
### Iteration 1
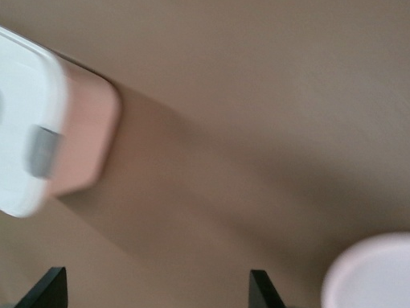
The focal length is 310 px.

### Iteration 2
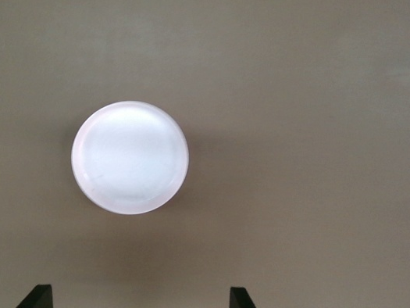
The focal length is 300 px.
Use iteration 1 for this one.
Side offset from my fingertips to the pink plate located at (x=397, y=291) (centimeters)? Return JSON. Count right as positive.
{"right_cm": 26}

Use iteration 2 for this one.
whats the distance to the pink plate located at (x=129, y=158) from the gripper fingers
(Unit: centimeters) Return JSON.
{"estimate_cm": 35}

